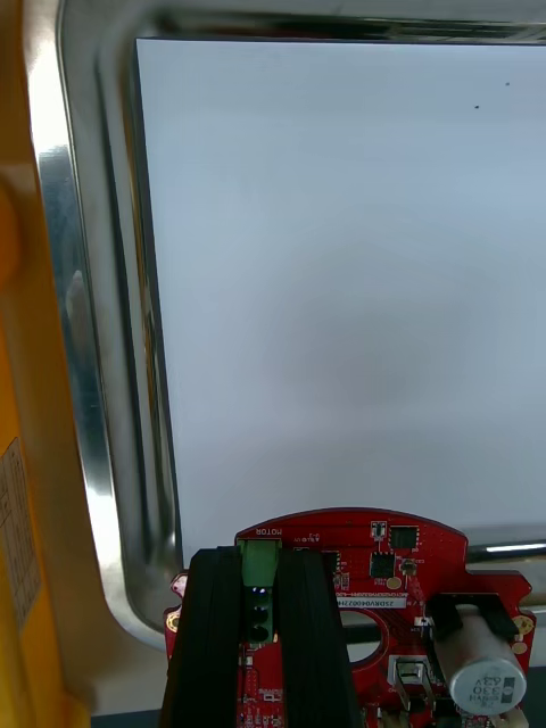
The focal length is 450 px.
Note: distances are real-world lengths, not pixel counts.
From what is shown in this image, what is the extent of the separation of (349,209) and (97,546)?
0.159 meters

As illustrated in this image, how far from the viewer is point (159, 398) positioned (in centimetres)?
17.9

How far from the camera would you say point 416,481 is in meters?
0.206

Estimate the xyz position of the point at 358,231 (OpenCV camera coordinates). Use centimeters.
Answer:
(3.6, -4.6, 16.7)

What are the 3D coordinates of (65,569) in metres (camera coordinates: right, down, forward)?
(-0.089, 0.098, 0.201)

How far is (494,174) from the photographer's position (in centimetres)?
16.6

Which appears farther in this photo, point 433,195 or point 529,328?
point 529,328

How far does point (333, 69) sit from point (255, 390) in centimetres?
11.9

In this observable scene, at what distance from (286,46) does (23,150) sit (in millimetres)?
94

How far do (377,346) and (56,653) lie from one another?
0.685 feet

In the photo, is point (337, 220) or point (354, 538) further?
point (337, 220)

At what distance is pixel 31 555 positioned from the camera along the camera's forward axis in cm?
18.5

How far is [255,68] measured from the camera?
0.147 meters

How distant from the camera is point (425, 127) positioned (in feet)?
0.520

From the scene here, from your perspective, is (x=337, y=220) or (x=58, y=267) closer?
(x=58, y=267)

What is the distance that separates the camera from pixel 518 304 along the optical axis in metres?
0.183

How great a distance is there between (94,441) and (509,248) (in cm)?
17.3

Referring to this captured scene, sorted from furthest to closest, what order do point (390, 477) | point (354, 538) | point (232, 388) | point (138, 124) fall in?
point (390, 477), point (232, 388), point (138, 124), point (354, 538)

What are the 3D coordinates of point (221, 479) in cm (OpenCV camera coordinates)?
(-1.8, 5.5, 19.4)

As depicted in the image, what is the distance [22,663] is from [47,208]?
0.168m

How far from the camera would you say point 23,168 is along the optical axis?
0.151 meters

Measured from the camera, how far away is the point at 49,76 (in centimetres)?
11.9

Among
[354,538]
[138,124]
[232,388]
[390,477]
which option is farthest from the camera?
[390,477]
